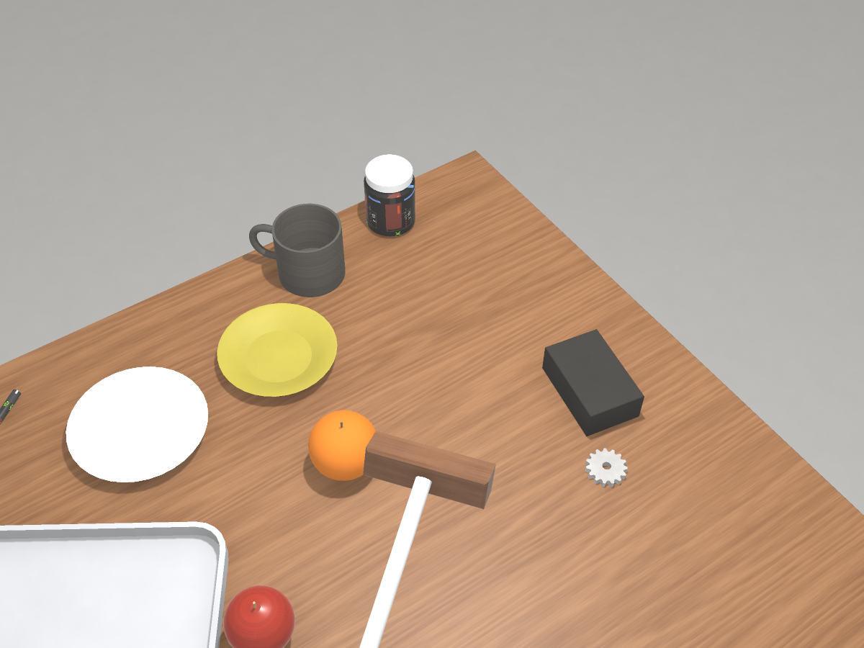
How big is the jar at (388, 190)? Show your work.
True size ≈ 10.6 cm
Edge pixels: (387, 154), (391, 235)
Apparent size = √((391 − 387)² + (235 − 154)²) = 81 px
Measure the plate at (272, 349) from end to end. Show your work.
True size ≈ 14.3 cm
Edge pixels: (217, 349), (336, 349)
Apparent size = 336 − 217 = 119 px
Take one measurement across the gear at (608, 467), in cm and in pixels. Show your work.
True size ≈ 4.5 cm
Edge pixels: (586, 466), (627, 469)
Apparent size = √((627 − 586)² + (469 − 466)²) = 41 px
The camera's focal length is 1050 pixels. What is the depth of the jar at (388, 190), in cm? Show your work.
Distance from the camera = focal length × true size / apparent size = 1050 × 10.6 / 81 = 137.4 cm
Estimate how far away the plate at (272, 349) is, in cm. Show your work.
Distance from the camera = focal length × true size / apparent size = 1050 × 14.3 / 119 = 126.2 cm
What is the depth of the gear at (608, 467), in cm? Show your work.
Distance from the camera = focal length × true size / apparent size = 1050 × 4.5 / 41 = 115.2 cm
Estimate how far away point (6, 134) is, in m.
2.97
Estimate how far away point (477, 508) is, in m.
1.14
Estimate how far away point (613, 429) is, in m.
1.21
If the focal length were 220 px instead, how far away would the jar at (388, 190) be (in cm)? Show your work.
Distance from the camera = focal length × true size / apparent size = 220 × 10.6 / 81 = 28.8 cm
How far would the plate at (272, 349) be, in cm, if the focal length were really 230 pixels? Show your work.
Distance from the camera = focal length × true size / apparent size = 230 × 14.3 / 119 = 27.6 cm
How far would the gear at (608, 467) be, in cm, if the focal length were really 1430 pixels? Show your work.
Distance from the camera = focal length × true size / apparent size = 1430 × 4.5 / 41 = 157.0 cm
